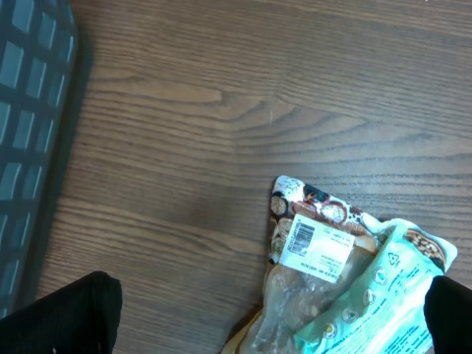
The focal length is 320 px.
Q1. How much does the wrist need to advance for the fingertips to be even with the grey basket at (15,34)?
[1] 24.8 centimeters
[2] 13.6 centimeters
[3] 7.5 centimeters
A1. 2

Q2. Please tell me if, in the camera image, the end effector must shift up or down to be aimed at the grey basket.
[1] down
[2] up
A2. 2

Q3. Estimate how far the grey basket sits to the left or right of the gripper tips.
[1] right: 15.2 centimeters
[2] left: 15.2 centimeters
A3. 2

